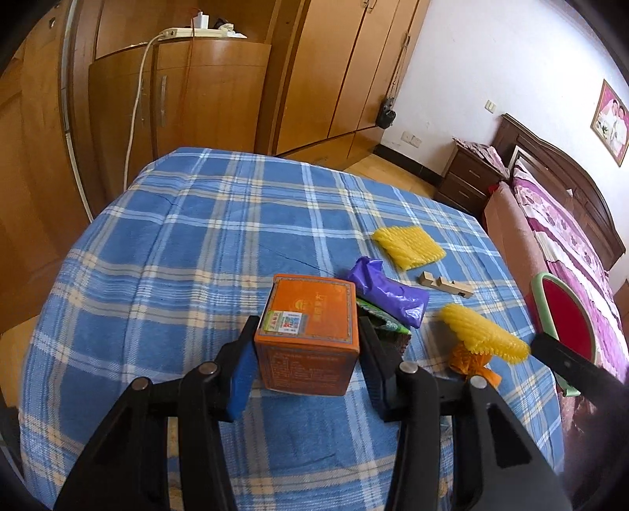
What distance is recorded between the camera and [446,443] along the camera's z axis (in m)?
0.121

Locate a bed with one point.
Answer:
(566,251)

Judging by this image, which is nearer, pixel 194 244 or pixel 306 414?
pixel 306 414

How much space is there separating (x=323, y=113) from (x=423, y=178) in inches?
57.85

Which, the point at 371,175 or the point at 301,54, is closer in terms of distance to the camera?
the point at 301,54

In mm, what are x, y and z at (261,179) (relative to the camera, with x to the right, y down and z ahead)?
(-64, -104, 293)

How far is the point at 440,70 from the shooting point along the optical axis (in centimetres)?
131.3

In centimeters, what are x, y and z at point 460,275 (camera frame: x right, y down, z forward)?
(18.8, 1.9, 26.3)

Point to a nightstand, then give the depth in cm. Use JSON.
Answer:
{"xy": [467, 181], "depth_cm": 148.2}

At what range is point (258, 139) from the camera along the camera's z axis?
752 millimetres

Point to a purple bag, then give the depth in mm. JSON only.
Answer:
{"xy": [387, 291], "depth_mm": 186}

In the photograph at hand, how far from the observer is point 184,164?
0.281 metres

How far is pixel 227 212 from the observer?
23.5 centimetres

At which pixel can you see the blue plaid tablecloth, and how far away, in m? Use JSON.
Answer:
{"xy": [196, 244], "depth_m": 0.197}

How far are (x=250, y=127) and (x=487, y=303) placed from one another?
79.1 centimetres

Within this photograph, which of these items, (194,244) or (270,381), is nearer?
(270,381)

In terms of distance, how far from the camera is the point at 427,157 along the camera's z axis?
1852mm

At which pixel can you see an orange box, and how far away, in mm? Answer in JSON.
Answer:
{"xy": [309, 334], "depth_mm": 97}

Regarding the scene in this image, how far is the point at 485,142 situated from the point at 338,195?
2060 millimetres

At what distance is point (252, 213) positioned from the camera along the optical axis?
0.244 metres

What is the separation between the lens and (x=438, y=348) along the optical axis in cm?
18.3

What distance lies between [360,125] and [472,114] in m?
1.092
